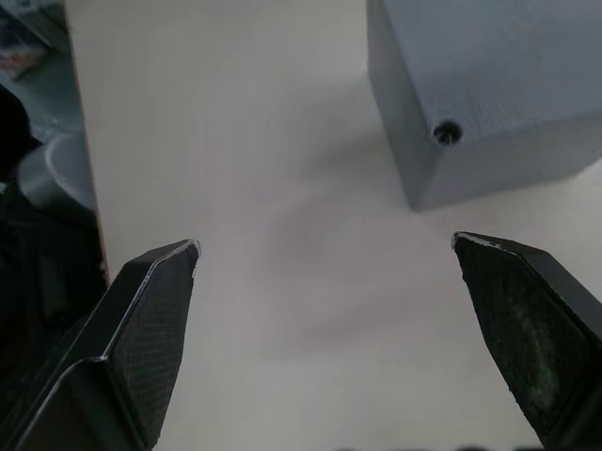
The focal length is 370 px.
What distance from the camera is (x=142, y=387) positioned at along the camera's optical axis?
0.210 ft

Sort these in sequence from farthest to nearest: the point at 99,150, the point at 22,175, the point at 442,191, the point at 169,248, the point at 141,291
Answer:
the point at 22,175 > the point at 99,150 > the point at 442,191 > the point at 169,248 > the point at 141,291

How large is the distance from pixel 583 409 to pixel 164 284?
3.07 inches

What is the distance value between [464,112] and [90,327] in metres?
0.111

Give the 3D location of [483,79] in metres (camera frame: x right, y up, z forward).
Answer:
(0.056, 0.044, 0.114)

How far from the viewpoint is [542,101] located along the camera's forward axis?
4.32 inches

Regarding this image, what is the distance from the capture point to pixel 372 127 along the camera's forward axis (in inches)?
7.31

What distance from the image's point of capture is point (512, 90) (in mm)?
112

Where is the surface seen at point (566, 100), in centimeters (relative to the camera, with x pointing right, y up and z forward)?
(7.8, 3.6, 10.9)

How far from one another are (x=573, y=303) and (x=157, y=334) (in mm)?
74

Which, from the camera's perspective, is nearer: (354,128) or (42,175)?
(354,128)

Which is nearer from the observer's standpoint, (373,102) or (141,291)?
(141,291)

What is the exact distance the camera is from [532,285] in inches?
2.71

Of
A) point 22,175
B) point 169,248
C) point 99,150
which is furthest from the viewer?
point 22,175

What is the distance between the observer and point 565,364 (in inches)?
2.42

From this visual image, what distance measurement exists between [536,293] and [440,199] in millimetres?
88

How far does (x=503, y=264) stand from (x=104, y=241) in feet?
0.614

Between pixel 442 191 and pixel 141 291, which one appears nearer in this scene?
pixel 141 291

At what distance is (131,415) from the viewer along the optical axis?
2.41 inches

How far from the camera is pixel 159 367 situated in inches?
2.79

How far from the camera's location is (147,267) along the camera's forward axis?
0.073 m

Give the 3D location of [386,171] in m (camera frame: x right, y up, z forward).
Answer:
(0.041, 0.024, 0.178)

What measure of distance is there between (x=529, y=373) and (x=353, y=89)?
0.157 m
